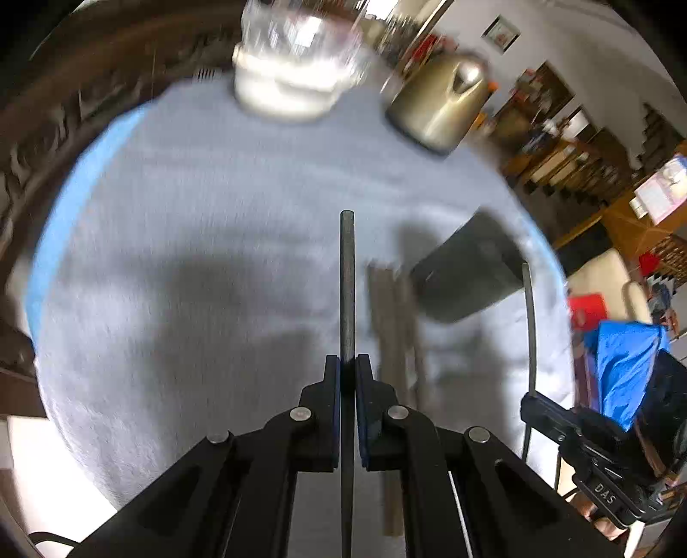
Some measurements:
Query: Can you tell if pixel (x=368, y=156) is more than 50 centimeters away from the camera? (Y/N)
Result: N
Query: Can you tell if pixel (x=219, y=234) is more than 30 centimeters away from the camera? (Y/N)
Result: N
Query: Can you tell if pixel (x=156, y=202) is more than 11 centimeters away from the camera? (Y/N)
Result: Y
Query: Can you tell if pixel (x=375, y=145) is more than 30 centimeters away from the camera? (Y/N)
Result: Y
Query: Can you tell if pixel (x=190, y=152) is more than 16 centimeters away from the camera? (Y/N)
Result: Y
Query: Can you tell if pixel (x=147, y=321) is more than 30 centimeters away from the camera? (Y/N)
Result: N
